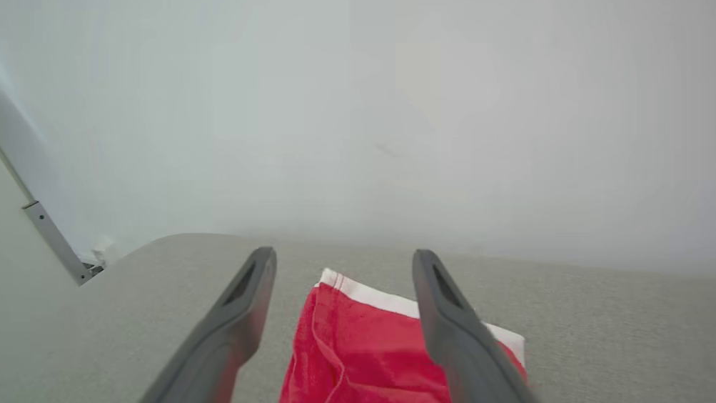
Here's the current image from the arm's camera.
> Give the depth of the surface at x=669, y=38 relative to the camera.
13.2 inches, roughly.
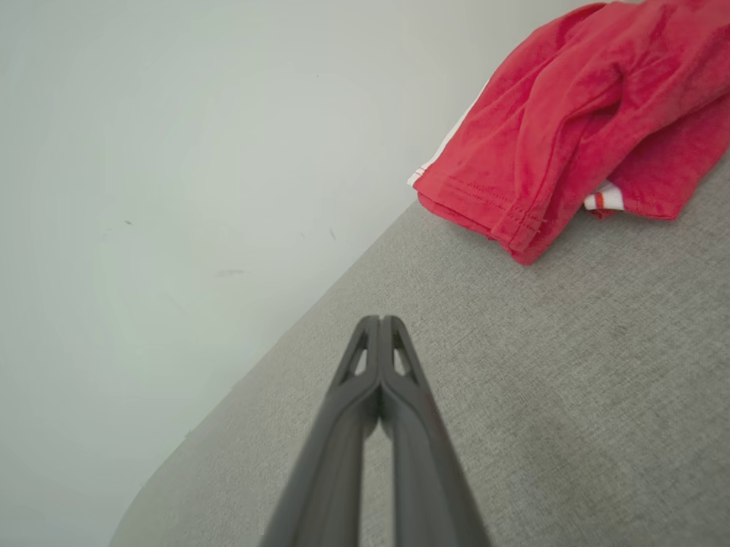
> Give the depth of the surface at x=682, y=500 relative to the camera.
4.4 inches, roughly.
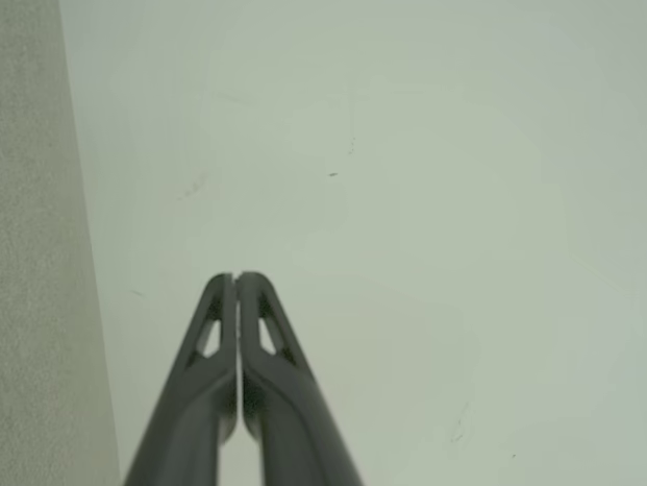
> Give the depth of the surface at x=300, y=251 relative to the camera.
24.8 inches, roughly.
